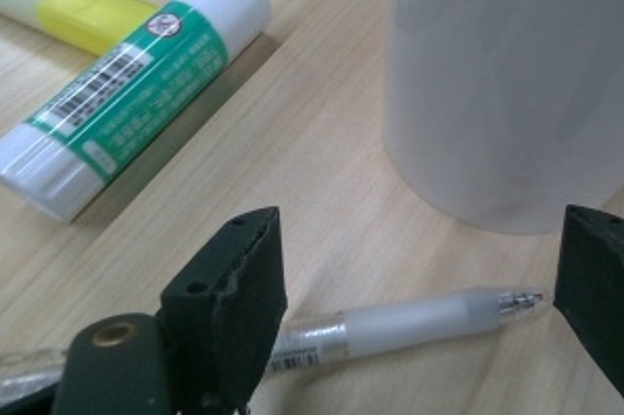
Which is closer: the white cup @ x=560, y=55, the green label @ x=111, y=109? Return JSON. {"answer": "white cup"}
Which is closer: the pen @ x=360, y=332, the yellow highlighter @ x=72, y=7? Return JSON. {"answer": "pen"}
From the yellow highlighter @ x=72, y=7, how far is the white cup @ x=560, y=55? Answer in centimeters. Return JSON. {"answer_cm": 16.0}
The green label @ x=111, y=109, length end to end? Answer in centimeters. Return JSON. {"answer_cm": 5.5}
